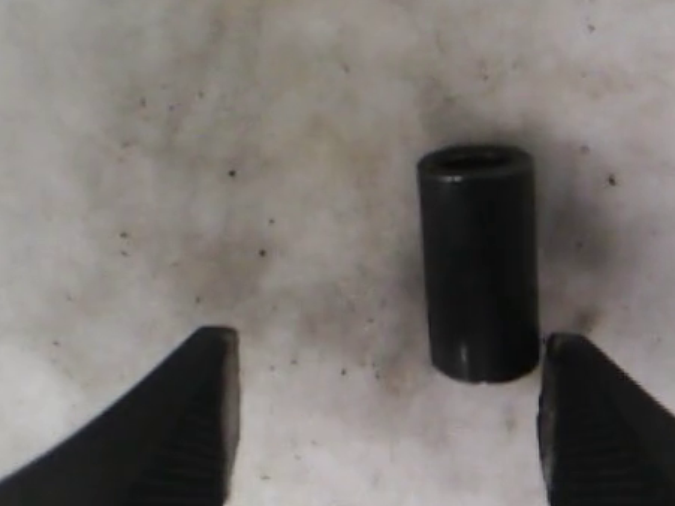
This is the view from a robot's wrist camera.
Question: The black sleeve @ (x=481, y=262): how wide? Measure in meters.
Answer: Somewhere near 0.018 meters.

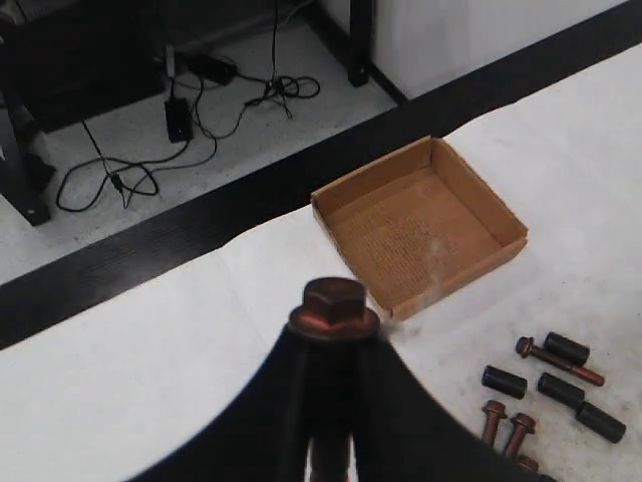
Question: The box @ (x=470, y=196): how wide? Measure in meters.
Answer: Somewhere near 0.162 meters.

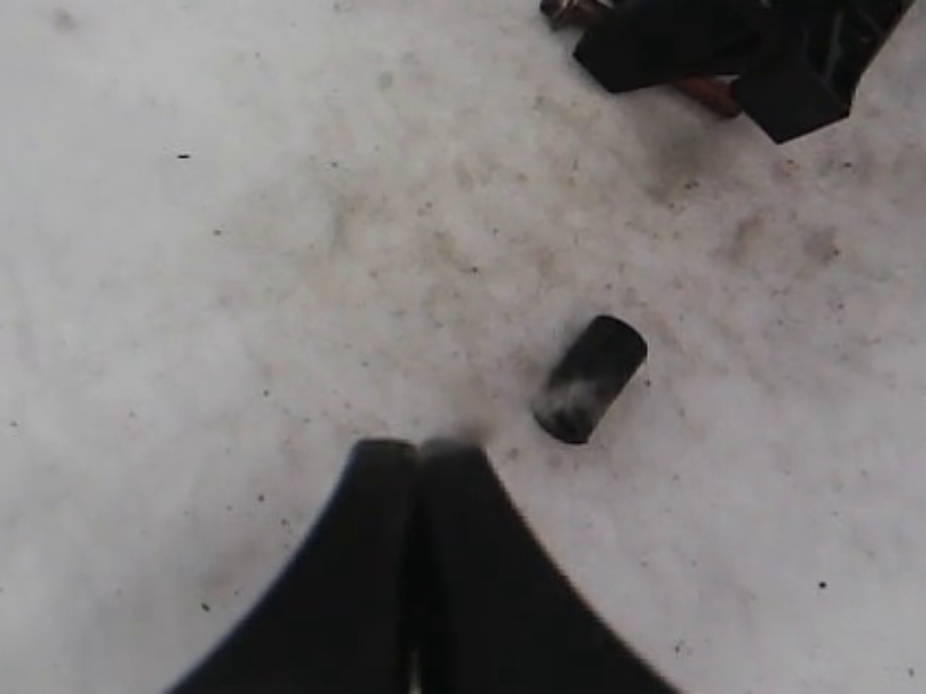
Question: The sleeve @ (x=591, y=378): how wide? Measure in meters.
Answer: Somewhere near 0.018 meters.

